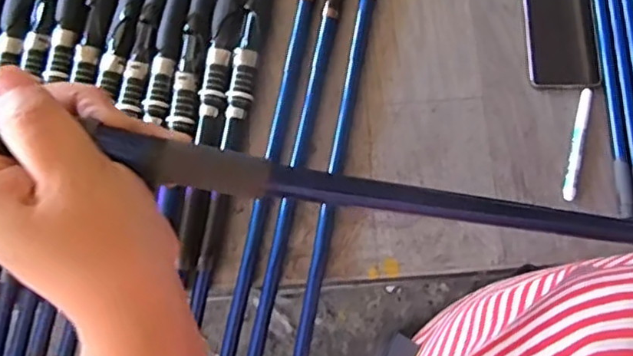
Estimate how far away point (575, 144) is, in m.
0.616
